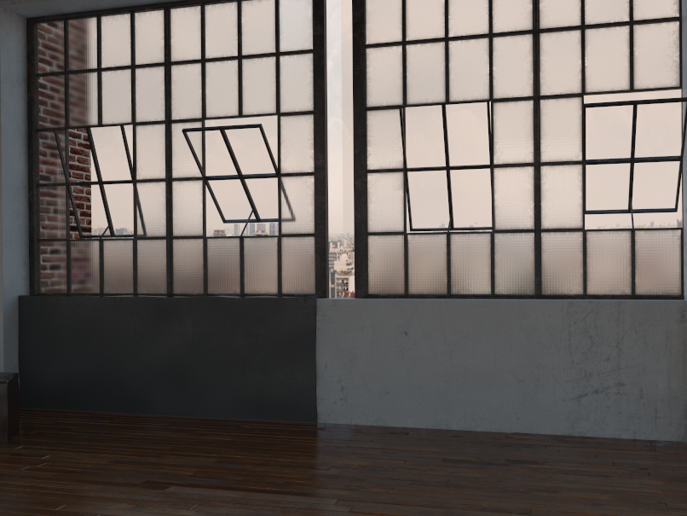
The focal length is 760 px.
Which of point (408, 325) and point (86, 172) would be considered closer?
point (408, 325)

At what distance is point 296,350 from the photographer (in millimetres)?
5441

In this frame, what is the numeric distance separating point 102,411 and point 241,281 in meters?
1.51

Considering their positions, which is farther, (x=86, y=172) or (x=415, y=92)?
(x=86, y=172)

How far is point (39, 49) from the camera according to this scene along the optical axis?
631cm

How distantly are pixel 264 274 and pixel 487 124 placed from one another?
197cm

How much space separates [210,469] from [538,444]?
2.00 m

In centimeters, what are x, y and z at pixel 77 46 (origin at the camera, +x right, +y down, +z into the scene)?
(-215, -170, 620)

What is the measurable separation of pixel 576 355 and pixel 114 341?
344 cm

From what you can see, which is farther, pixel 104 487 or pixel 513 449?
pixel 513 449

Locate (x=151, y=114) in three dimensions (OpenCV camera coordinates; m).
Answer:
(-1.50, -1.12, 5.99)

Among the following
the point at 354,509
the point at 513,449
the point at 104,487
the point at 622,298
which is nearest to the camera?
the point at 354,509

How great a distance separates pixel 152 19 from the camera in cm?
599

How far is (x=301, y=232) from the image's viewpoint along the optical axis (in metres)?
5.61

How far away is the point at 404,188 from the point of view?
17.6ft

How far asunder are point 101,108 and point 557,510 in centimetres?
462

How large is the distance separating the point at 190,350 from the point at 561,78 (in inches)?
130

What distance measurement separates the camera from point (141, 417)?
18.8ft

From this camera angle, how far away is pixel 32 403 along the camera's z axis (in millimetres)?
6115

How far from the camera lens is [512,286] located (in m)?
5.14

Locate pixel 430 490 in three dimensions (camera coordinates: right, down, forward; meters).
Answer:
(0.44, 1.17, 3.76)

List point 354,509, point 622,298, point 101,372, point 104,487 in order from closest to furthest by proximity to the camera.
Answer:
point 354,509, point 104,487, point 622,298, point 101,372

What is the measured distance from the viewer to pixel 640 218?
24.5 metres
